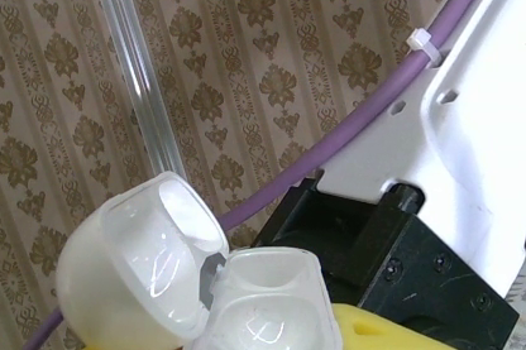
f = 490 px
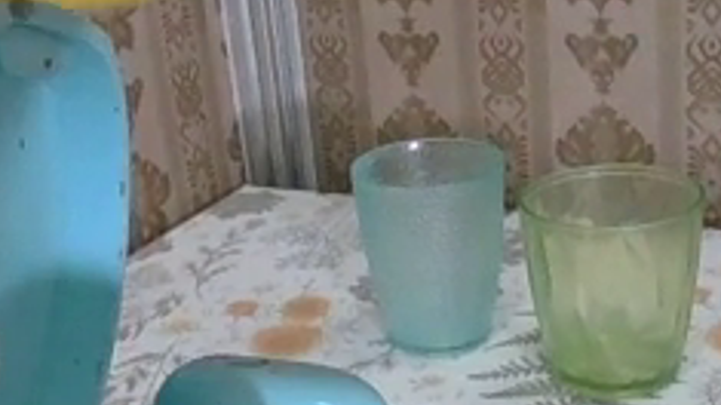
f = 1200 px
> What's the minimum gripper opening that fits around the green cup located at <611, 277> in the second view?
Roughly 2.9in
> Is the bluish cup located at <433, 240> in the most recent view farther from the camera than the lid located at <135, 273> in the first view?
Yes
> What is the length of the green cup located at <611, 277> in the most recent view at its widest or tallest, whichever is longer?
Roughly 4.3in
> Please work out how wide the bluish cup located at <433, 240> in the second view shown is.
Roughly 2.7in
